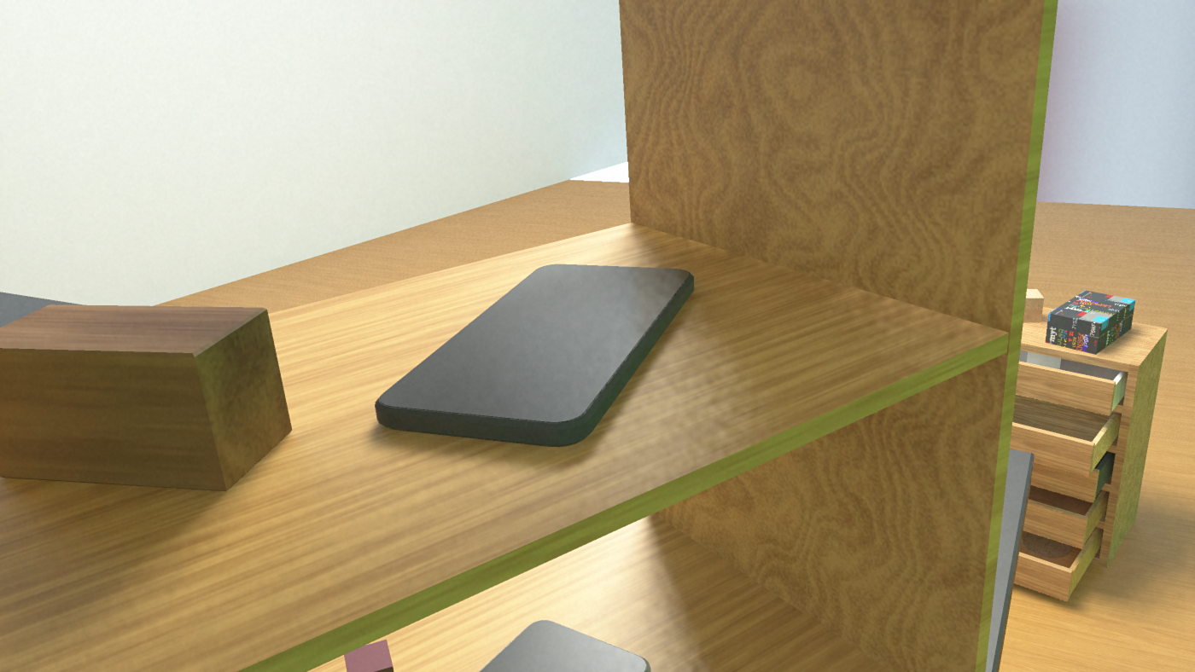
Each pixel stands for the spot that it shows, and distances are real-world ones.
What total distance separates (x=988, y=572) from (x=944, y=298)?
11.5 cm

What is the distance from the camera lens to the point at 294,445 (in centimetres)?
29.7

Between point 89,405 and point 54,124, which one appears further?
point 54,124

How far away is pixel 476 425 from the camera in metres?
0.289

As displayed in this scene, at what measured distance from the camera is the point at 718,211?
45.7 centimetres

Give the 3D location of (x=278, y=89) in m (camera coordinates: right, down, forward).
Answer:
(-1.338, -1.033, 3.961)

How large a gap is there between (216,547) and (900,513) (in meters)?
0.285

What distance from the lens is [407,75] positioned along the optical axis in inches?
174.56

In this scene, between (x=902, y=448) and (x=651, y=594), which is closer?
(x=902, y=448)

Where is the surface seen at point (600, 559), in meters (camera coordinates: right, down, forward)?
(0.002, 0.128, 0.541)

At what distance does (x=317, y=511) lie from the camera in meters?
0.259

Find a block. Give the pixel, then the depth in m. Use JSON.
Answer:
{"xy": [139, 395], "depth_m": 0.265}

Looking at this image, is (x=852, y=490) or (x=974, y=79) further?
(x=852, y=490)

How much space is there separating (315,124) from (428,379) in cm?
409.1

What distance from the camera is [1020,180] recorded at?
32.3 centimetres

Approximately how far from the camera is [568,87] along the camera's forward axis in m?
5.253

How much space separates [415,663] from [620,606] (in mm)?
109

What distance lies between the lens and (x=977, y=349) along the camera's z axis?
33.4cm
